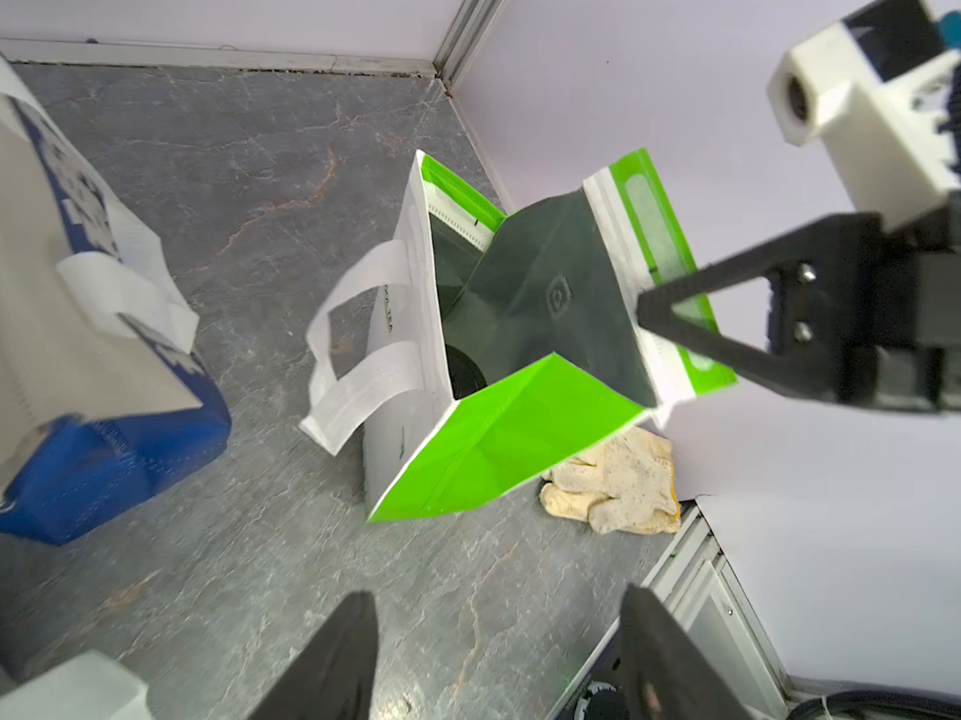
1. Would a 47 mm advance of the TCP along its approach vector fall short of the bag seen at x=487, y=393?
Yes
